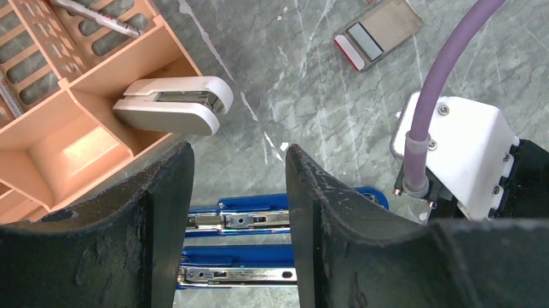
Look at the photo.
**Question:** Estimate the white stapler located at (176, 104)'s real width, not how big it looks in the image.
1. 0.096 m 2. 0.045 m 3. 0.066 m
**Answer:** 2

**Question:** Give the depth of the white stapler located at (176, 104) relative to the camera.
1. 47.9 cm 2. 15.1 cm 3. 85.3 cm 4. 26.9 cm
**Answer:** 4

